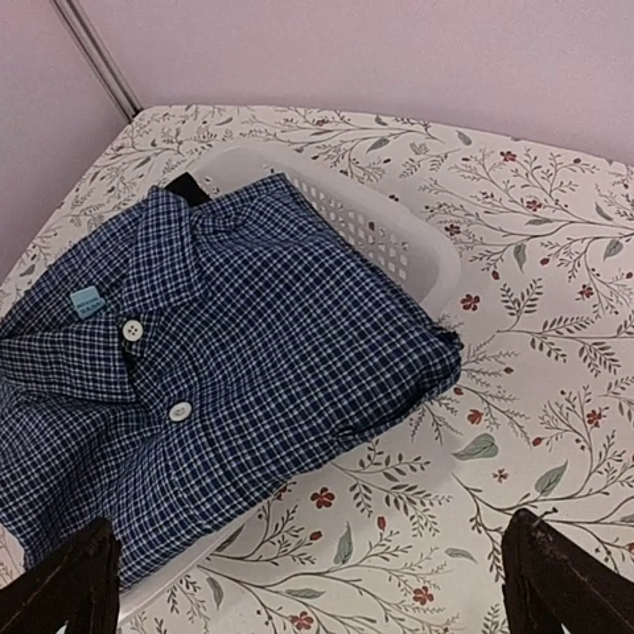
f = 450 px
Question: When the gripper slides sideways to push the white button @ (134, 330), which side of the gripper trails, left or right, from the camera's view?
Answer: Right.

Question: Suppose the small pale blue tag @ (86, 300) were carried across to the other side of the gripper. Would the gripper then be to the left of it, as the camera sees it?
Answer: Yes.

